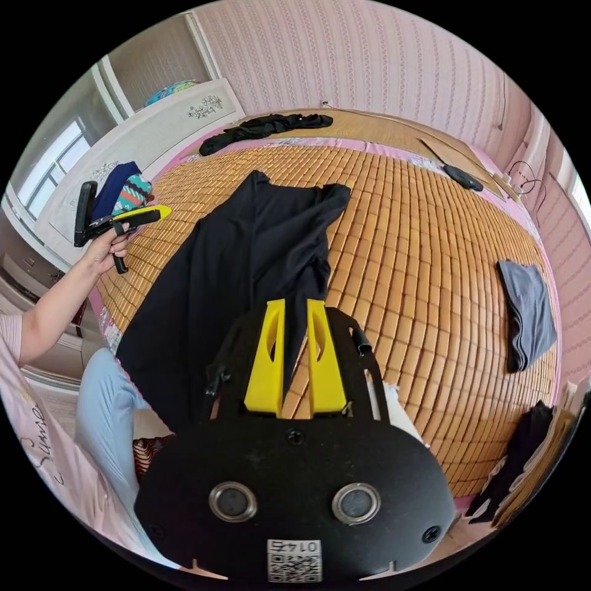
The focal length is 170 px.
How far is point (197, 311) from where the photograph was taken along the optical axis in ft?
1.03

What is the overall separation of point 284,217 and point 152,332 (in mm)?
418

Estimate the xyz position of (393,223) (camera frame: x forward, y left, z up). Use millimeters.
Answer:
(334, -221, 176)

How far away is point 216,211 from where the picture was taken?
0.42m

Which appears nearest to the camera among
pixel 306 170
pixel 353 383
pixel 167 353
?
pixel 353 383

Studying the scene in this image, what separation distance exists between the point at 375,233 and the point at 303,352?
282 mm

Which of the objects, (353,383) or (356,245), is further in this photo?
(356,245)

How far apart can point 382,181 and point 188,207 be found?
2.114ft

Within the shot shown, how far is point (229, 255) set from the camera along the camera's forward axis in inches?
13.57

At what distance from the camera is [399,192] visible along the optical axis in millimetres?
370

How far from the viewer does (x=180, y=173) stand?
0.70 m

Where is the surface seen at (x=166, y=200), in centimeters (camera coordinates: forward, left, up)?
(57.6, 59.5, 45.8)

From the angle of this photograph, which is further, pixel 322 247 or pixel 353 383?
pixel 322 247

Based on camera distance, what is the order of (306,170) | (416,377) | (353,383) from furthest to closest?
(306,170), (416,377), (353,383)

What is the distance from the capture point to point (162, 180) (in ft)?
2.42

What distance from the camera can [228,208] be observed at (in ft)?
1.39

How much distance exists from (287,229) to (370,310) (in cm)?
22.9

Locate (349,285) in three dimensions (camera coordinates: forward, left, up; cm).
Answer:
(29.3, -9.5, 2.7)

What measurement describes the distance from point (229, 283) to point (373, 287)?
26.5 centimetres

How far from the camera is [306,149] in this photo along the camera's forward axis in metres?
0.54

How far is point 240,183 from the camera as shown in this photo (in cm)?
49.5

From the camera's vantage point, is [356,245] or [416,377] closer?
[416,377]

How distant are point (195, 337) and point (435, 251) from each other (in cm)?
52.7
